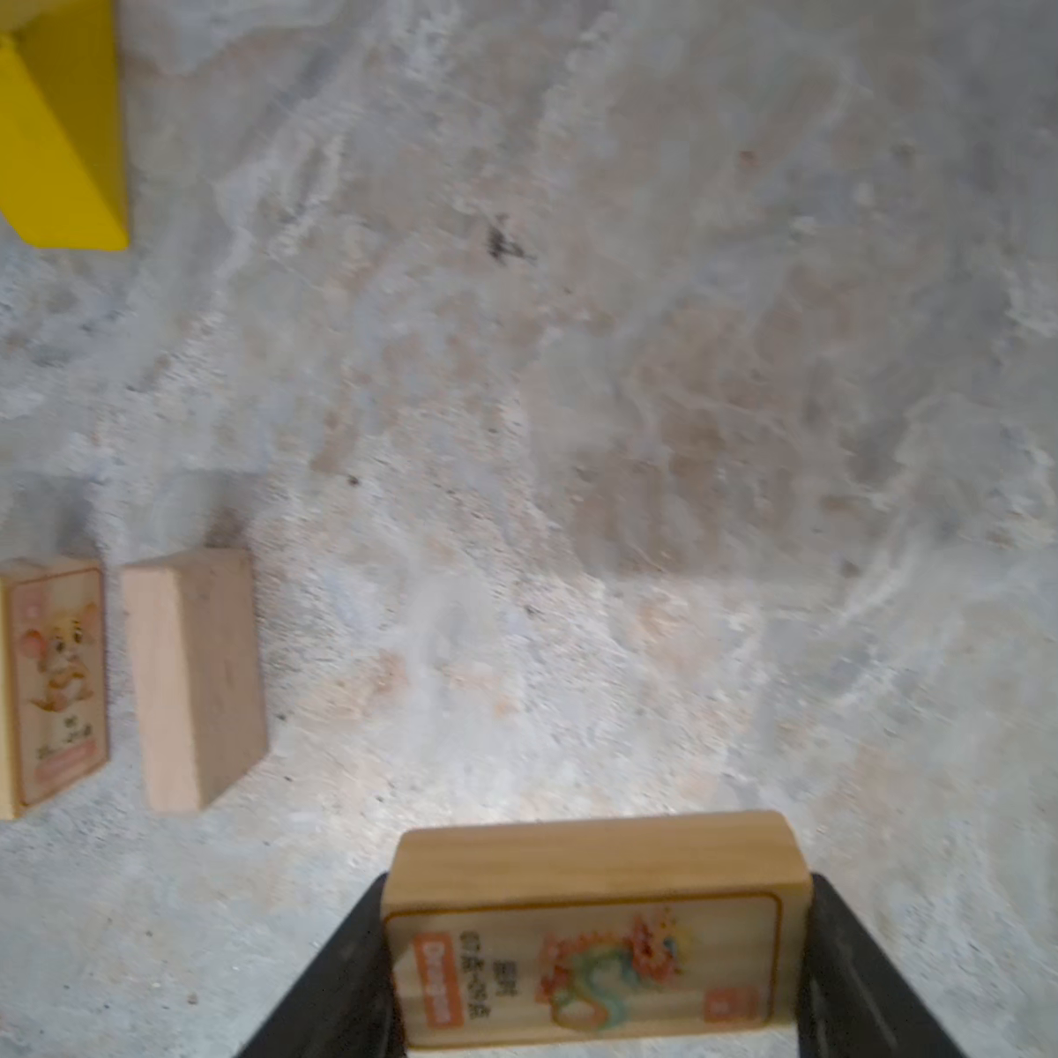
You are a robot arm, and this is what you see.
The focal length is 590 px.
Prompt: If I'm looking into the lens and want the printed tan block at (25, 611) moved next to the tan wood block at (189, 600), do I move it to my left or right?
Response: left

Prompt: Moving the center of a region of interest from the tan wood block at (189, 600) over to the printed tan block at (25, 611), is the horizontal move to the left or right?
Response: left

